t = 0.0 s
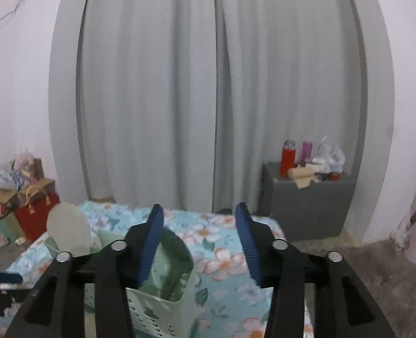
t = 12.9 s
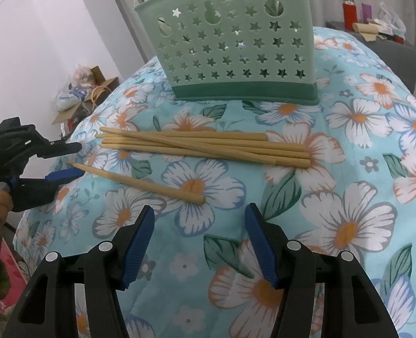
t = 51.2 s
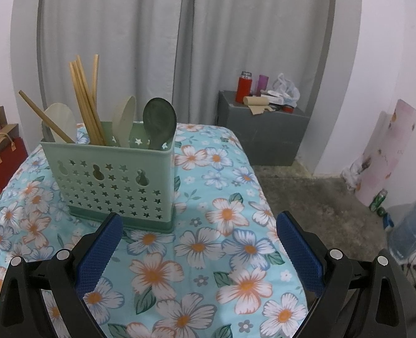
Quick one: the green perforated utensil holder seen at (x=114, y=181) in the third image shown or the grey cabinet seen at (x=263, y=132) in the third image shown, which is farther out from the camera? grey cabinet
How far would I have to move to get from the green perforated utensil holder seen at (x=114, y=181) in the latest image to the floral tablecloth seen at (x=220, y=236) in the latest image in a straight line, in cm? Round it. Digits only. 16
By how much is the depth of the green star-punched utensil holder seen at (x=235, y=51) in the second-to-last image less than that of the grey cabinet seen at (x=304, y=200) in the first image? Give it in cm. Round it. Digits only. 74
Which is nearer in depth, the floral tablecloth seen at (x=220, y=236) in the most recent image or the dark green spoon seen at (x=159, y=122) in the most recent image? dark green spoon
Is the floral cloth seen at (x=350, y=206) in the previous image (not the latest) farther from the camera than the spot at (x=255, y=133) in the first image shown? no
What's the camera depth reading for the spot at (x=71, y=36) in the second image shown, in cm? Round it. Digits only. 83
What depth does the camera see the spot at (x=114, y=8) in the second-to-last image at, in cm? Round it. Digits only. 85
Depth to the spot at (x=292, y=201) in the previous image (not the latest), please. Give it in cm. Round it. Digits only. 11
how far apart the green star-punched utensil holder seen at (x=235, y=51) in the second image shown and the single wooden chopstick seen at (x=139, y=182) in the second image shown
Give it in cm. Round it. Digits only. 15
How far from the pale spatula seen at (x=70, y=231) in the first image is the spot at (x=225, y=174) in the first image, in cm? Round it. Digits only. 99
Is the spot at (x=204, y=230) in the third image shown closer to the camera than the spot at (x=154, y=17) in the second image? no
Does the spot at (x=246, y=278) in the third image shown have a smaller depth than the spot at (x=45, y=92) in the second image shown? yes
